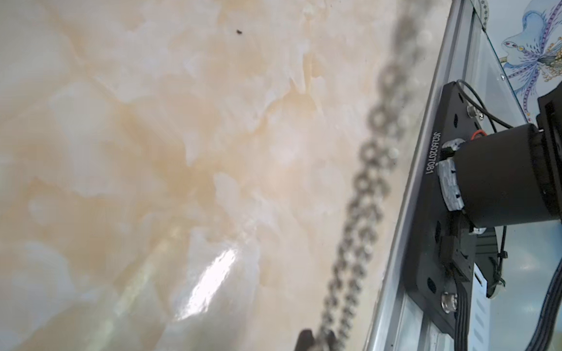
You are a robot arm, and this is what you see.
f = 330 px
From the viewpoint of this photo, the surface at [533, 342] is 14.4 cm away.
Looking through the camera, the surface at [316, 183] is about 16.0 cm away.
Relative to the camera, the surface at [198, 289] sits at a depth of 11.5 cm.
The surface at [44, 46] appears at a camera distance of 10.2 cm.
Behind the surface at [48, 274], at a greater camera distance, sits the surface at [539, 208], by 9.1 cm.
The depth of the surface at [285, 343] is 13.1 cm.
